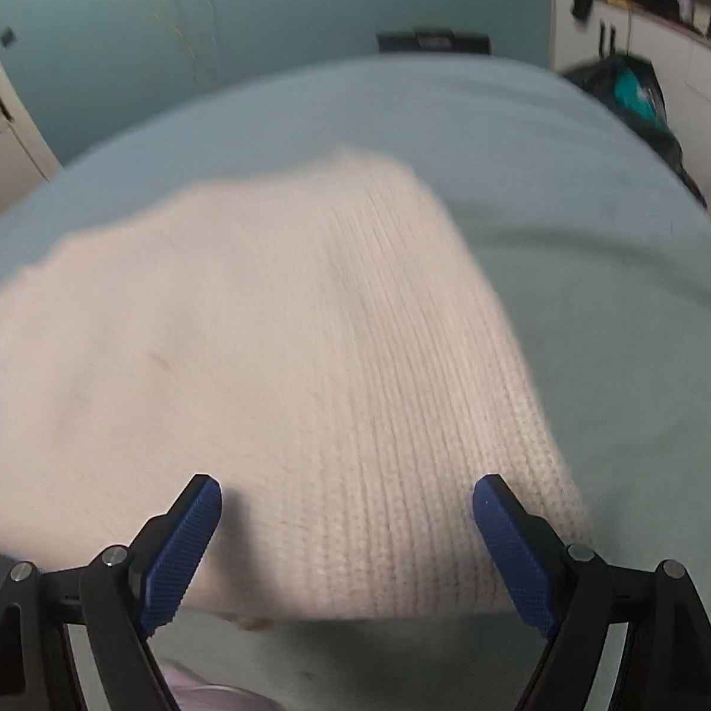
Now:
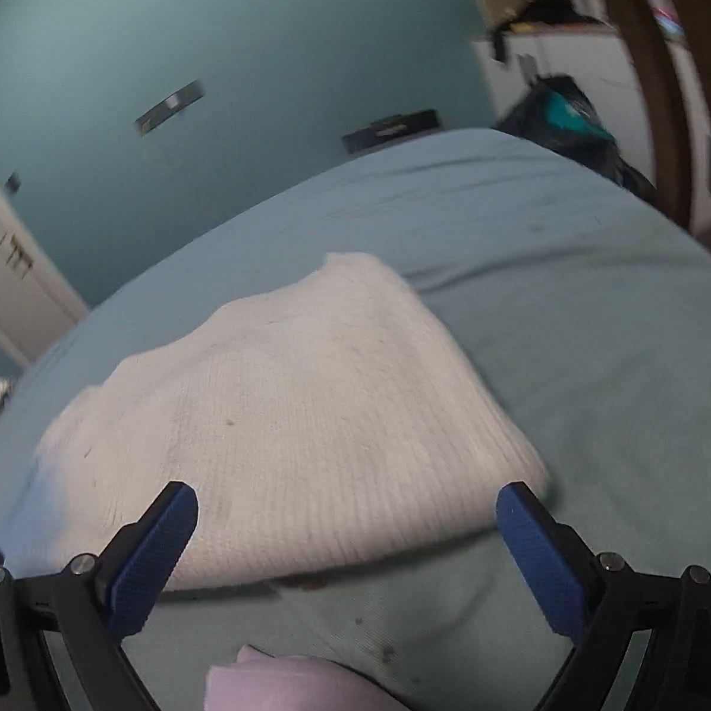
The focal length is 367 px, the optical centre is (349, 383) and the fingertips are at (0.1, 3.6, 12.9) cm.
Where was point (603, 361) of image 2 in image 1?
[653, 411]
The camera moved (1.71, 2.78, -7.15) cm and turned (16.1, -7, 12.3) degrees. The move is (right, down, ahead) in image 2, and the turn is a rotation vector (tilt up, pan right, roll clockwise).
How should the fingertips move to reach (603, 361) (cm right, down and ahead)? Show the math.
In image 1: (653, 411)
Lens distortion: too large to triangulate
Depth ≈ 17.6 cm
Right of the camera ≈ 14.8 cm
Down from the camera ≈ -1.3 cm
From the fingertips = (right, down, depth) - fingertips = (14.8, -1.3, 17.6) - (0.1, 3.6, 12.9) = (14.7, -4.9, 4.7) cm
Is that point where the fingertips would close? no
